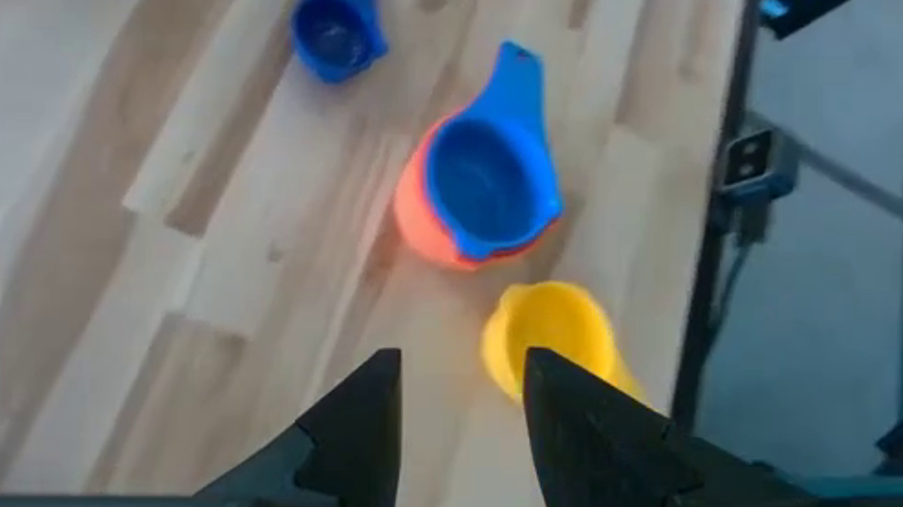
Prompt: How much higher or lower than the tool line is the blue scoop at 341,43, as seen by the wrist camera?
A: down: 65 millimeters B: up: 65 millimeters
Response: B: up: 65 millimeters

Prompt: Which way is the yellow cup, left or right of the gripper jaws?
A: right B: left
Response: A: right

Prompt: Sideways distance, fingertips to the blue scoop at 341,43?
A: left: 57 millimeters B: right: 57 millimeters
Response: A: left: 57 millimeters

Prompt: depth of the blue scoop at 341,43
A: 142 millimeters B: 363 millimeters C: 227 millimeters
Response: B: 363 millimeters

Prompt: After going 400 millimeters forward, am I still short of the yellow cup?
A: Yes B: No
Response: B: No

